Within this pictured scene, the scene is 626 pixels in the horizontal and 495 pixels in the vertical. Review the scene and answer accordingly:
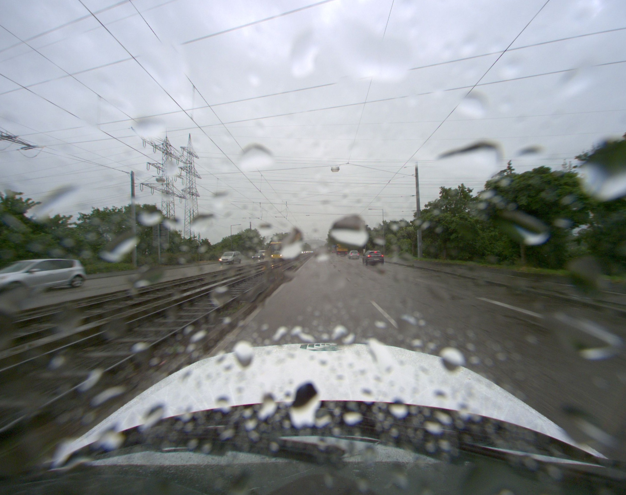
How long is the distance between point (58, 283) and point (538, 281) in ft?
72.1

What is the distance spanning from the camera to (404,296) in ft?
25.5

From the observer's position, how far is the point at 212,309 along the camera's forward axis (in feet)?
24.5

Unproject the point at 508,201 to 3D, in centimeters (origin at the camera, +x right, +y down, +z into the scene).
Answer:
(1013, -234, 1280)

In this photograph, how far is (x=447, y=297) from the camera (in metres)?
7.57

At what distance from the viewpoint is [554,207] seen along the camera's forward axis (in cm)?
1140

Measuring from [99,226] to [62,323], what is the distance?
3809cm

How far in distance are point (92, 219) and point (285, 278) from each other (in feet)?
121

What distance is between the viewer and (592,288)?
7.49m

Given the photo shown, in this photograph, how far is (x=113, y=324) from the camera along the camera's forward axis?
589 centimetres

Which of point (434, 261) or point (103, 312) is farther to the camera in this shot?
point (434, 261)

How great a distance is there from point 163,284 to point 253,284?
4617 mm

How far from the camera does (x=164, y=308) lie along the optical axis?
777 centimetres

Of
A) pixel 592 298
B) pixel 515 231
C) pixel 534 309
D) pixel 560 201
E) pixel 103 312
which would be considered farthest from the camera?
pixel 515 231

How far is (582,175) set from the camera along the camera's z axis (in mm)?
14002

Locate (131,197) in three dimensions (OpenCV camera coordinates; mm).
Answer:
(-21470, -5802, 29960)

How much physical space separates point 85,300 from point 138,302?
5.24 feet

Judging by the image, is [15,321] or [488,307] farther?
[15,321]

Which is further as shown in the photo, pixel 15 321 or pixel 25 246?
pixel 25 246

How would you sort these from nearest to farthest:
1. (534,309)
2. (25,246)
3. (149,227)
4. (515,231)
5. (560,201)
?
(534,309), (560,201), (515,231), (25,246), (149,227)

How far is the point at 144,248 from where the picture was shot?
40.4m

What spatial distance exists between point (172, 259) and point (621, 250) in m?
44.8

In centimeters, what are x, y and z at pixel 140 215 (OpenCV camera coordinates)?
(-2746, -496, 4014)
